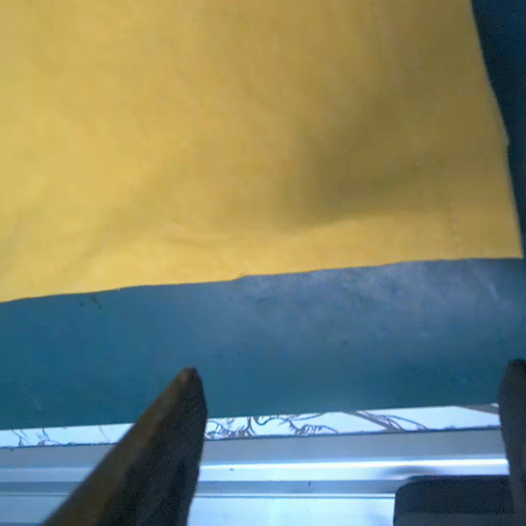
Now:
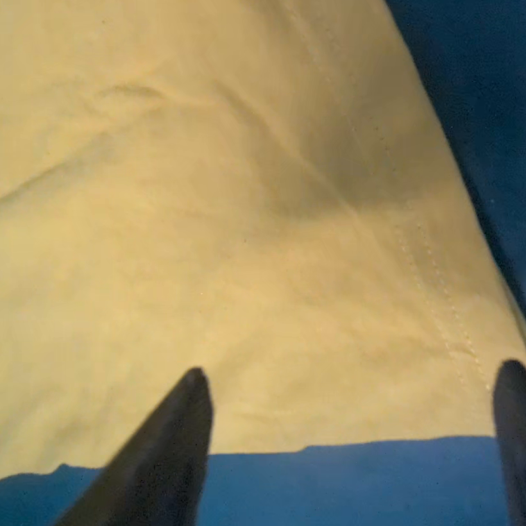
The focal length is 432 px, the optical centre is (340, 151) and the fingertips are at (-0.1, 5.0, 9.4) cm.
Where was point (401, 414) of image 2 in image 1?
[356, 239]
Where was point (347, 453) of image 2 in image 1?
[287, 283]
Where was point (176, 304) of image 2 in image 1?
[106, 103]
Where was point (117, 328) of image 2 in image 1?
[30, 134]
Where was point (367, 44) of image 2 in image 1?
out of view
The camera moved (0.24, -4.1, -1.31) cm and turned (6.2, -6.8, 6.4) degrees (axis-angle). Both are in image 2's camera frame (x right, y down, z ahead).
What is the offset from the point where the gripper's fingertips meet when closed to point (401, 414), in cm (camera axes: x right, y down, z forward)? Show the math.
Same point in image 1: (356, 239)
Lens distortion: small, but non-square pixels can throw off triangulation
Depth by eye ~ 13.7 cm
Right of the camera ~ 1.9 cm
Down from the camera ~ 7.8 cm
From the fingertips = (right, down, depth) - fingertips = (1.9, 7.8, 13.7) - (-0.1, 5.0, 9.4) = (2.0, 2.8, 4.3) cm
If I closed now, would that point be between the fingertips? no
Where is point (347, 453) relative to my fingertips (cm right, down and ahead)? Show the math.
Same point in image 1: (287, 283)
Lens distortion: small, but non-square pixels can throw off triangulation
Depth by eye ~ 14.9 cm
Right of the camera ~ 0.2 cm
Down from the camera ~ 9.8 cm
From the fingertips = (right, down, depth) - fingertips = (0.2, 9.8, 14.9) - (-0.1, 5.0, 9.4) = (0.3, 4.8, 5.5) cm
If I closed now, would that point be between the fingertips? no
